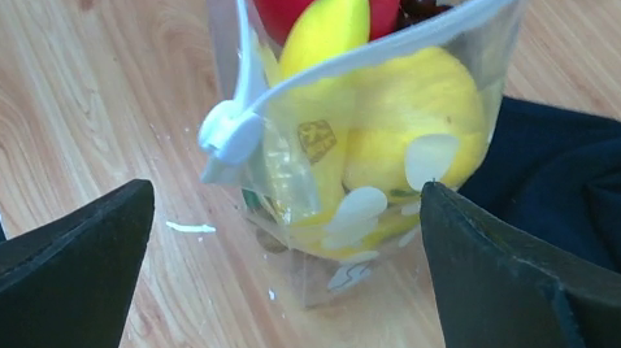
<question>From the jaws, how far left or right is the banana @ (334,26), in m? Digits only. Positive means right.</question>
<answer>0.016</answer>
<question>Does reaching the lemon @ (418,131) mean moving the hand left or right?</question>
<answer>right</answer>
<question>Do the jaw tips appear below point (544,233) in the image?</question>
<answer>no</answer>
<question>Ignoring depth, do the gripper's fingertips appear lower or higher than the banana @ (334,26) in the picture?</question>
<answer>lower</answer>
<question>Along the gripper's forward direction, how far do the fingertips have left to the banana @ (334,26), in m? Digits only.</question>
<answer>0.060</answer>
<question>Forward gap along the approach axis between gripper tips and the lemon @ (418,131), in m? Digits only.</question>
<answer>0.040</answer>
